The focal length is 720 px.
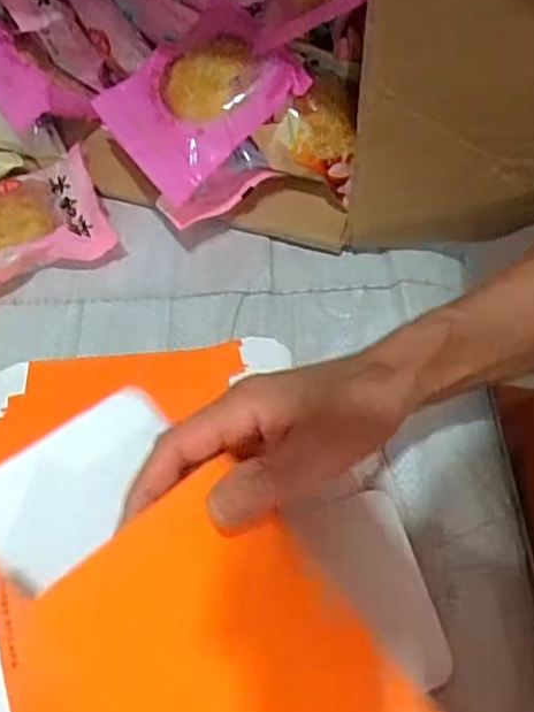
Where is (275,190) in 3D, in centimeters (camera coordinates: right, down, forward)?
(0.6, -11.8, 50.4)

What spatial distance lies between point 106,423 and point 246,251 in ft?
0.658

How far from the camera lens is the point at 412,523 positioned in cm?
40.8

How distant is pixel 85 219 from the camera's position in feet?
1.658

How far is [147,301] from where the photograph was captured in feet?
1.617

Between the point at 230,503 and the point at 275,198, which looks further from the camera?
the point at 275,198

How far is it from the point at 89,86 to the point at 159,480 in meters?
0.367

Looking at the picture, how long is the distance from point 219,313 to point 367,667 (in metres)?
0.253

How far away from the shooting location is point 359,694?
0.944 feet

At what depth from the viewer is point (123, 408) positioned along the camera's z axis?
0.349 meters

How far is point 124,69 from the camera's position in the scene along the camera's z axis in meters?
0.512

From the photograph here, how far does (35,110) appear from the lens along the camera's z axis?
0.507m

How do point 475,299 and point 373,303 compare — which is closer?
point 475,299

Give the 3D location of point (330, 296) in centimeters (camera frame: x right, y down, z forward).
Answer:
(4.3, -4.1, 48.3)

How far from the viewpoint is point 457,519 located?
0.406 m

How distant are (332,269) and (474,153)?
12.9cm

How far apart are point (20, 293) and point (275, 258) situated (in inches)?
7.08

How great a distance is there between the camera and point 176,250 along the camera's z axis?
509 mm

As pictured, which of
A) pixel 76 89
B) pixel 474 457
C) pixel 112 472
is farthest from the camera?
pixel 76 89

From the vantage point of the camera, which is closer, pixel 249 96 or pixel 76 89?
pixel 249 96

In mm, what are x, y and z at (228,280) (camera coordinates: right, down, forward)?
(-27, -53, 492)

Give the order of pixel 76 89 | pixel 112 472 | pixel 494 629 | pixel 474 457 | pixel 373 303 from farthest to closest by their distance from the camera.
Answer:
pixel 76 89, pixel 373 303, pixel 474 457, pixel 494 629, pixel 112 472

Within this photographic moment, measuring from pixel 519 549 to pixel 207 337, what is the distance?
224mm
